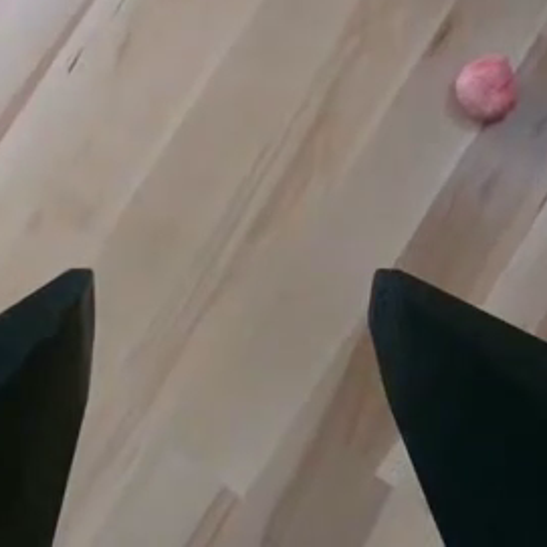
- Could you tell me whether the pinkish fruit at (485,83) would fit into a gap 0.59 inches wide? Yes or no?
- No.
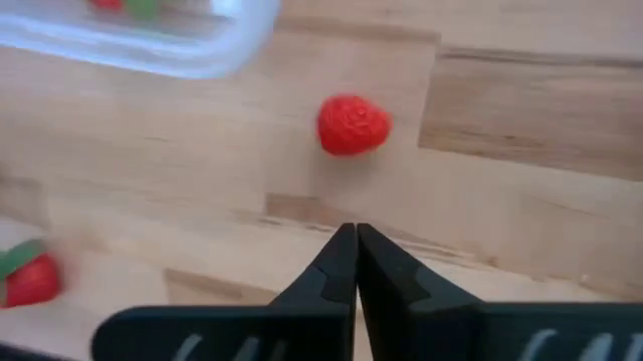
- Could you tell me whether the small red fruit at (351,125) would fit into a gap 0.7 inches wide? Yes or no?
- No.
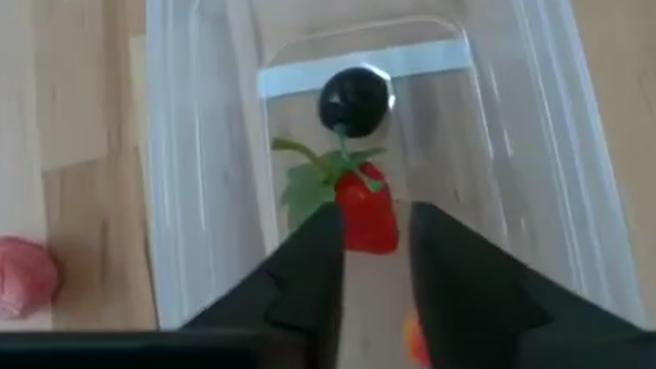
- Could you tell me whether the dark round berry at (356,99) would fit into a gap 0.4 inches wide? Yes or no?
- No.
